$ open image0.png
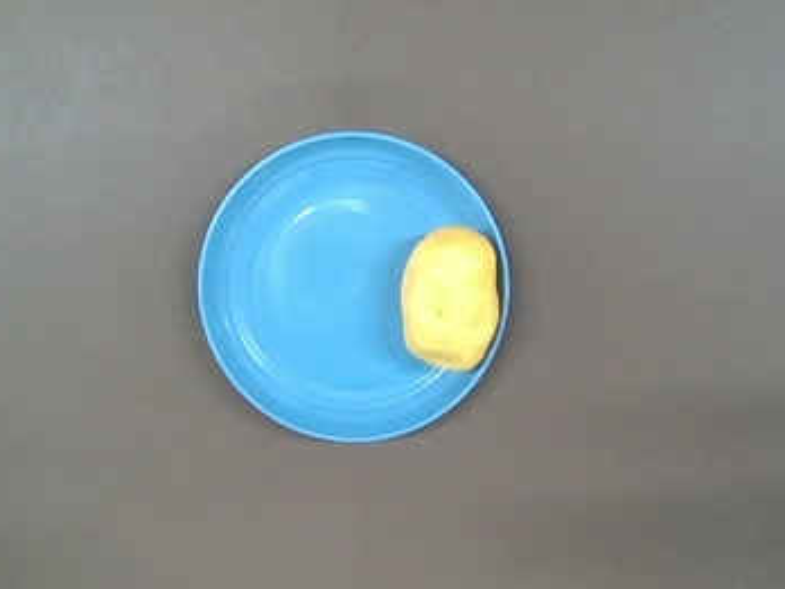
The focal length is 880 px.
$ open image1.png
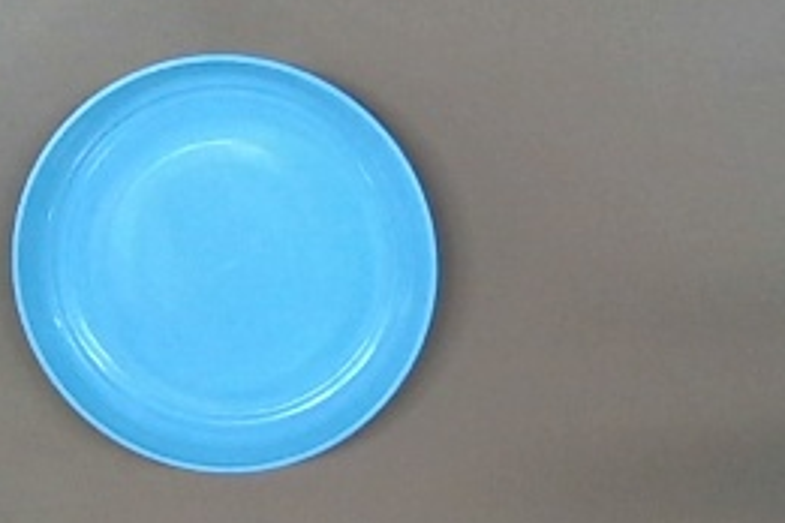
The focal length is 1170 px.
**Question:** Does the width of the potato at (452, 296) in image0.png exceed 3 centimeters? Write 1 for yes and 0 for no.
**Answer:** 1

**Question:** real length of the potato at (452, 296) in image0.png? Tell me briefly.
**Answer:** Somewhere around 9.0 centimeters.

